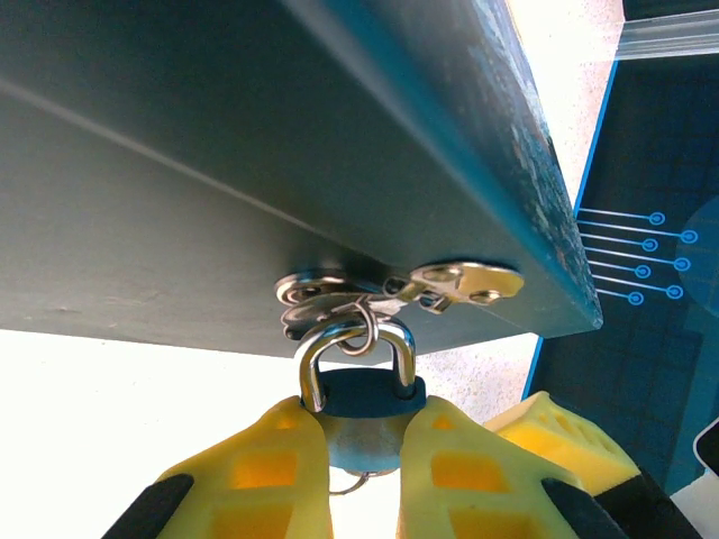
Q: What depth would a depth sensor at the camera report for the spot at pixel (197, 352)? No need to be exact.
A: Around 17 cm
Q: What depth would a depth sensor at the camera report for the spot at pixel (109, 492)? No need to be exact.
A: Around 15 cm
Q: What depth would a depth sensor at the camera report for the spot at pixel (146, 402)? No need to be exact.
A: Around 15 cm
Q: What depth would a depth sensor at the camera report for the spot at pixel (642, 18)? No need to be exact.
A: Around 60 cm
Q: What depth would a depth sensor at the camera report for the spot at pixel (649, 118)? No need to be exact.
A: Around 61 cm
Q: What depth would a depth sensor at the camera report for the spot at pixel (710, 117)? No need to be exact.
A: Around 57 cm
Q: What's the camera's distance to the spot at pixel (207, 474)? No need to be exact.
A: Around 6 cm
